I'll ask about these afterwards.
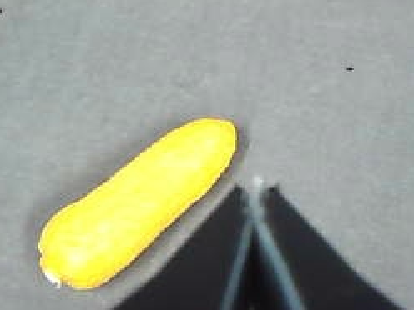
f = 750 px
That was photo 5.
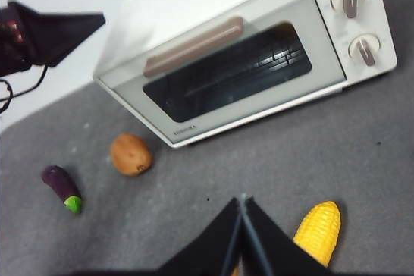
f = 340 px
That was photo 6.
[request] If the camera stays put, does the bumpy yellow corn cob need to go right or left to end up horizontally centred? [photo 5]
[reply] Right
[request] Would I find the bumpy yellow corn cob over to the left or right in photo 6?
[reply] Right
